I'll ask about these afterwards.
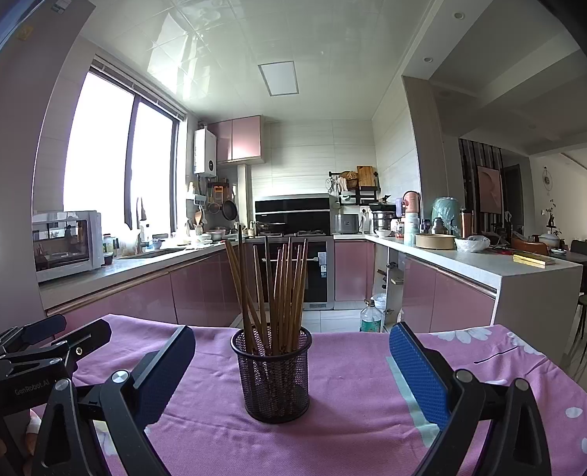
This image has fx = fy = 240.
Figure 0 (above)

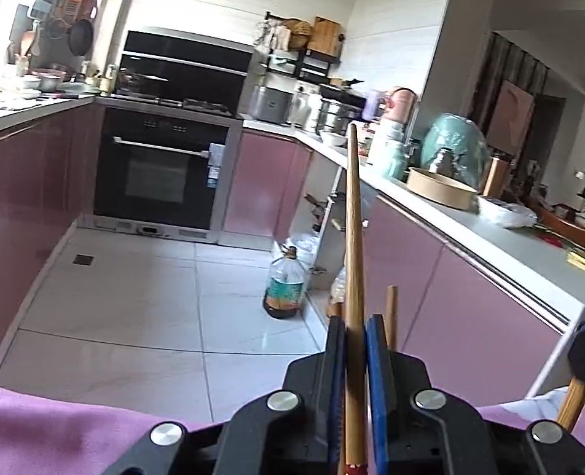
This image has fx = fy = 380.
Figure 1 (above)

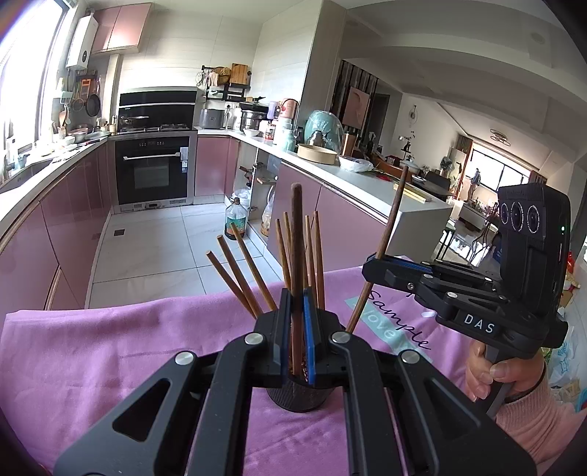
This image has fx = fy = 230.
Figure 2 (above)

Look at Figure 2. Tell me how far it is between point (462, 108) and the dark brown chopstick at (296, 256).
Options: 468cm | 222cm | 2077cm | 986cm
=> 468cm
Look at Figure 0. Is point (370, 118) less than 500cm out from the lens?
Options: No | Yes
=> Yes
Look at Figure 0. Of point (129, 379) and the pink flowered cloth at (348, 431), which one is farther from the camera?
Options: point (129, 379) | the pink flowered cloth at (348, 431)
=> the pink flowered cloth at (348, 431)
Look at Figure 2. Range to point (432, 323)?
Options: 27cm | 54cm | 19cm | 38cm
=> 38cm
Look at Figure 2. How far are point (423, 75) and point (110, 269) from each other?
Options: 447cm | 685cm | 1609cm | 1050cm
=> 447cm
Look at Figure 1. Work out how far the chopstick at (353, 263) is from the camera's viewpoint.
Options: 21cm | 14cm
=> 14cm
